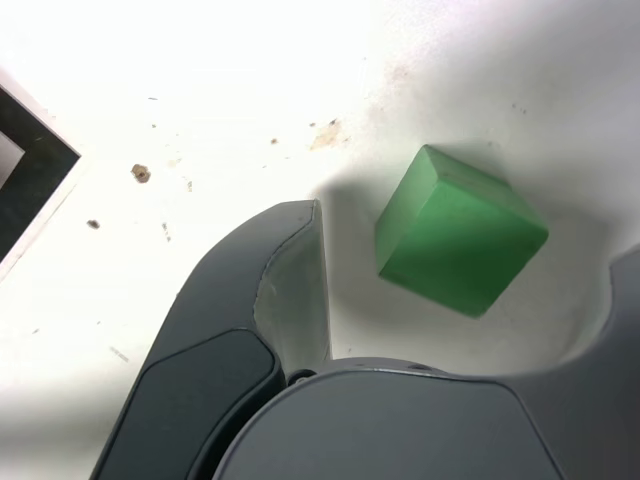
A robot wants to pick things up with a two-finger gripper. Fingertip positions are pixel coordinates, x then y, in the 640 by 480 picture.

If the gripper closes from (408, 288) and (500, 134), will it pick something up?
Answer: Yes

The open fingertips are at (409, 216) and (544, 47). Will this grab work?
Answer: No

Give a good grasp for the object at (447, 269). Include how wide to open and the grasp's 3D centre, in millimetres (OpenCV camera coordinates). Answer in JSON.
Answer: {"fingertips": [[385, 292], [489, 107]], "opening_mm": 82, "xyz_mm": [44, -11, 149]}

